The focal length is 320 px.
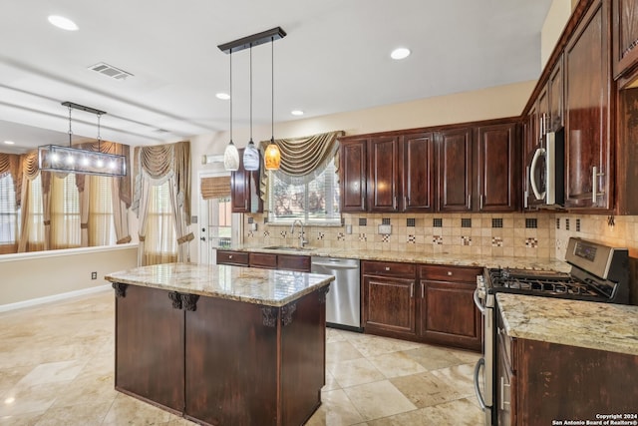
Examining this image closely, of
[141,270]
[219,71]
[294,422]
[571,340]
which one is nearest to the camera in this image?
[571,340]

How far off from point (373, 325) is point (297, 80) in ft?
9.30

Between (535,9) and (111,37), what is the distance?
319 cm

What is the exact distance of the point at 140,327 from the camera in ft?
7.81

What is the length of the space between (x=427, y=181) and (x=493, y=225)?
92 cm

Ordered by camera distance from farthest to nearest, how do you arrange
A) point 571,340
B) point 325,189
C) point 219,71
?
point 325,189, point 219,71, point 571,340

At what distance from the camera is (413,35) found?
2.54 m

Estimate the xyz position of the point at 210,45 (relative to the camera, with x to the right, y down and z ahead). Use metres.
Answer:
(-0.91, -1.41, 2.68)

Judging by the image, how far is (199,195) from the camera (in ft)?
18.7

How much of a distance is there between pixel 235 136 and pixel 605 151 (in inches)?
193

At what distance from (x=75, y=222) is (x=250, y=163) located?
20.2ft

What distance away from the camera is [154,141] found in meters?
6.08

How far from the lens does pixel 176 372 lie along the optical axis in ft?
7.29

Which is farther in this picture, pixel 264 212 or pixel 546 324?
pixel 264 212

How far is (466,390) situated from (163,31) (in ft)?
12.1

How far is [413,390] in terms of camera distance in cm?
254

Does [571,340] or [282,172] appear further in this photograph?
[282,172]

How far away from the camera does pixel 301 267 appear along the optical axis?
3986 millimetres

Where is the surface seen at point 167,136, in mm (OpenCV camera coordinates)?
(-2727, -1386, 5734)

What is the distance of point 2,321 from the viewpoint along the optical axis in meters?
4.11

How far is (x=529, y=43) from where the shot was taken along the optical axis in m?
2.68

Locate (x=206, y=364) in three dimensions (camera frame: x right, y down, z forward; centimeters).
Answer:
(-74, 100, 210)

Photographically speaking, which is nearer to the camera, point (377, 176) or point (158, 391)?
point (158, 391)
